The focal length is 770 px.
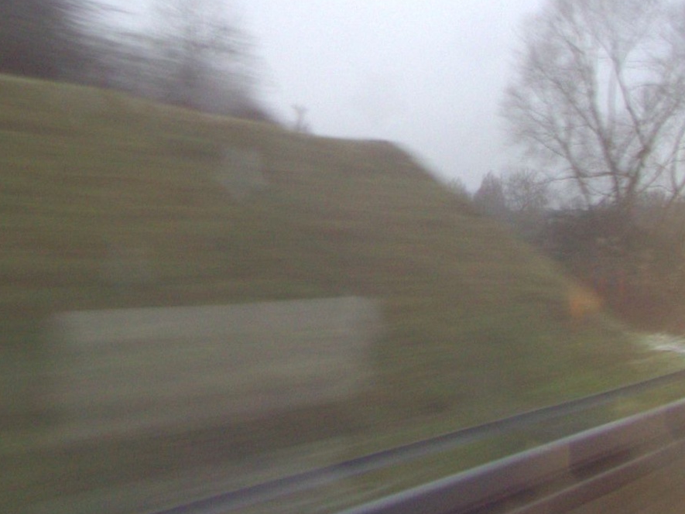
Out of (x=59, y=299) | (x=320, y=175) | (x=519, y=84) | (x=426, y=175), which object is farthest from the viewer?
(x=519, y=84)

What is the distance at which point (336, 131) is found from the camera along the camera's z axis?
1286cm

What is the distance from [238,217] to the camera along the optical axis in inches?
340

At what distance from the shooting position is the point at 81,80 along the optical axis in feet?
35.9

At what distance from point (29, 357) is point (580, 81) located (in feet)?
112

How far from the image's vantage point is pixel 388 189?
12.0 meters

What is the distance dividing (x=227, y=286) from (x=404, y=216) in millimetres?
4565

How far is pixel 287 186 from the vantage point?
987 cm

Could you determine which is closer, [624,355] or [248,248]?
[248,248]

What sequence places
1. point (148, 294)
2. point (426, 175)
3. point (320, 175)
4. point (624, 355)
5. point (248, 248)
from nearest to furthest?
point (148, 294) < point (248, 248) < point (320, 175) < point (624, 355) < point (426, 175)

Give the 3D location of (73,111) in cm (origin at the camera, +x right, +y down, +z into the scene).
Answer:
(-304, -159, 842)

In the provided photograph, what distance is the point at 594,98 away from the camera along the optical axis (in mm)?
30095

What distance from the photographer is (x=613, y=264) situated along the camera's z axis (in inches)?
1056

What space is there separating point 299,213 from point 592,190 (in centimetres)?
2780

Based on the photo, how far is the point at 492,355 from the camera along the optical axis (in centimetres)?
938

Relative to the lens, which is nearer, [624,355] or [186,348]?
[186,348]

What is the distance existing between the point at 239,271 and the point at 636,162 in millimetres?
29123

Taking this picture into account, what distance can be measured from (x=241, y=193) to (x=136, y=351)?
3415mm

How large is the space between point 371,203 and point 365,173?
3.71 feet

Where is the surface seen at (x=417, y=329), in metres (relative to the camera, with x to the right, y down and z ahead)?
(0.83, 0.79, 8.83)

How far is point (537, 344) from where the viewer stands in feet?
34.3

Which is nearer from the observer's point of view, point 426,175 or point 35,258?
point 35,258

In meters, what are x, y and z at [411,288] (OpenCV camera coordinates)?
(0.83, 0.37, 9.60)
